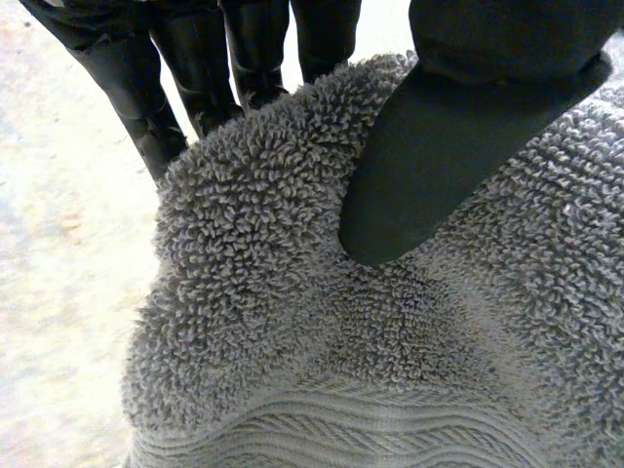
How far back from the lens is the point at [0, 310] (metres)? No need to be exact.
It's about 0.58 m away.
Please determine how far apart the point at [109, 345] and the point at [58, 253] are. (in metres) No need to be exact.
Around 0.17 m.
At what distance from the camera does the point at [118, 204] appear (metres)? No need to be exact.
Roughly 0.66 m.
what depth is the point at [108, 112] at
(in metres) No need to be exact.
Roughly 0.66 m from the viewpoint.
Give me the direct distance from the point at [67, 392] to the point at [118, 204]. (in metres) No need to be exact.
0.32 m or so.
Measure the point at [108, 112] to the point at [110, 335], straight line. (in metres) No need to be exact.
About 0.38 m apart.
Depth to the point at [110, 335], please. (in metres) No need to be exact.
0.64 m, roughly.
